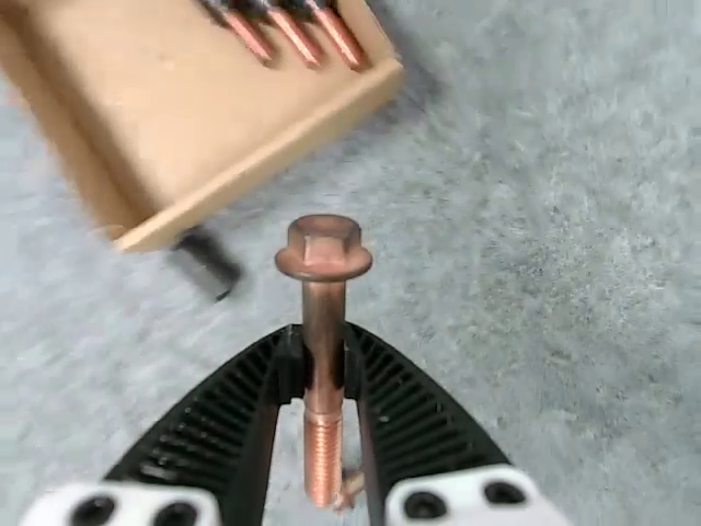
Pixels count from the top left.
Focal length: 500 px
Operator: Tell me the distance from the viewpoint to the loose dark sleeve located at (208, 263). I need it in meters.
Robot: 0.274 meters
Operator: Estimate the camera's range to the cardboard box located at (165, 121). I need it in meters.
Robot: 0.275 meters
Operator: Which has the larger distance to the camera, the copper bolt located at (323, 263) or pixel (425, 438)?
Robot: The copper bolt located at (323, 263)
Operator: I'd like the distance from the camera to pixel (648, 433). I need it in meters.
Robot: 0.254 meters
Operator: Which of these is closer to the viewer: pixel (294, 363) or pixel (393, 41)?
Robot: Pixel (294, 363)
Operator: Find the distance between pixel (72, 151) and the camera. I need it in meters.
Robot: 0.259 meters
Operator: distance the loose dark sleeve located at (208, 263) and the copper bolt located at (323, 263)
I need it in meters.
Robot: 0.174 meters
Operator: the depth at pixel (188, 481) (meters)?
Robot: 0.082 meters
